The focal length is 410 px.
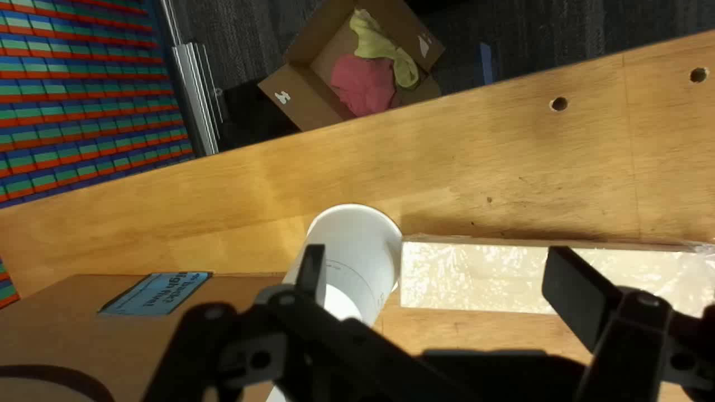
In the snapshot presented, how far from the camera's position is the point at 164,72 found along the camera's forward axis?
1.25 metres

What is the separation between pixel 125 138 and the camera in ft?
3.44

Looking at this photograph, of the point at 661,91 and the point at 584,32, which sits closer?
the point at 661,91

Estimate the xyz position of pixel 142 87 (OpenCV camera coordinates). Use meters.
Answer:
(-0.604, -0.323, 1.142)

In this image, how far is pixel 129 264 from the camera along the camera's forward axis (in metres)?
0.42

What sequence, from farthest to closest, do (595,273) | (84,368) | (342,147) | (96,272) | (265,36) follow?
(265,36) > (96,272) > (342,147) > (84,368) > (595,273)

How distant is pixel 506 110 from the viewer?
0.30 meters

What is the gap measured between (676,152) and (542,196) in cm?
8.8

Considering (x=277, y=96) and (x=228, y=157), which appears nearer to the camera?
(x=228, y=157)

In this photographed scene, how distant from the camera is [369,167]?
33.3 cm

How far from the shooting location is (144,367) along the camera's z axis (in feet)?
0.84

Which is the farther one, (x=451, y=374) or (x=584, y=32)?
(x=584, y=32)

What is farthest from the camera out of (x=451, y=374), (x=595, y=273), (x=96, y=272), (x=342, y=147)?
(x=96, y=272)

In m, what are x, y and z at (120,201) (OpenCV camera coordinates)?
(-0.233, -0.001, 0.400)

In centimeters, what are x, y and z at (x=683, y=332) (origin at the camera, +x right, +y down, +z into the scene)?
(8.8, 3.5, 11.1)

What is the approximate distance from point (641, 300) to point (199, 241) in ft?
1.18

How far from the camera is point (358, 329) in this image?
95 mm

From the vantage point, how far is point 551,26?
3.610ft

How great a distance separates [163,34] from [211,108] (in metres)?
0.26

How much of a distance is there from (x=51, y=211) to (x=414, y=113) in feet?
1.26

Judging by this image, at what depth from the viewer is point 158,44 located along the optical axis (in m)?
1.25

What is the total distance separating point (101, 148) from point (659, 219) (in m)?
1.07

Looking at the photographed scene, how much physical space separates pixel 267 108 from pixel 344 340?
1339 mm
